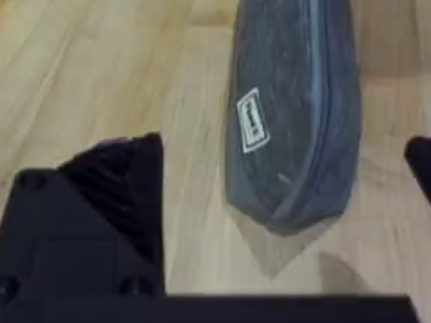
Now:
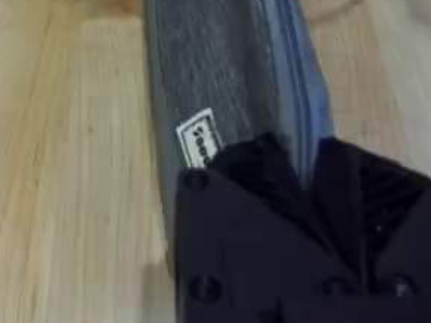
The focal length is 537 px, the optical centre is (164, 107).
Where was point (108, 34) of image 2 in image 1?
[206, 38]
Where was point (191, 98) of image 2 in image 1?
[250, 83]
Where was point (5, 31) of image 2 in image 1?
[133, 28]
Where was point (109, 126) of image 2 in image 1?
[196, 101]
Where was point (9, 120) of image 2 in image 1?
[127, 88]
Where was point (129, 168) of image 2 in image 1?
[205, 132]
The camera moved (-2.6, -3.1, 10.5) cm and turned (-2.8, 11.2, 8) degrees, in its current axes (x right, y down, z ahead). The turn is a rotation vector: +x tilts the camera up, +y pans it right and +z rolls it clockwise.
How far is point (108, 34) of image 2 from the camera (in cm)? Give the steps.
Same point in image 1: (206, 38)
Lens distortion: small
With the camera's turn undone = (206, 38) rotated by (2.8, -11.2, -8) degrees = (89, 13)
Disparity in y = 13 - 34 = -21 px
Pixels from centre = 13 - 107 = -94 px
Depth = (focal length × move down - pixels from centre × move ahead) / disparity = (537 × (-3.1) - (-94) × 10.5) / (-21) = (-1664.7 - (-987)) / (-21) = -677.7 / (-21) = 32.3 cm
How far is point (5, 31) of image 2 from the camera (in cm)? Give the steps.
Same point in image 1: (133, 28)
Lens distortion: small
With the camera's turn undone = (133, 28) rotated by (2.8, -11.2, -8) degrees = (11, 11)
Disparity in y = 11 - 31 = -20 px
Pixels from centre = 11 - 107 = -96 px
Depth = (focal length × move down - pixels from centre × move ahead) / disparity = (537 × (-3.1) - (-96) × 10.5) / (-20) = (-1664.7 - (-1008)) / (-20) = -656.7 / (-20) = 32.8 cm
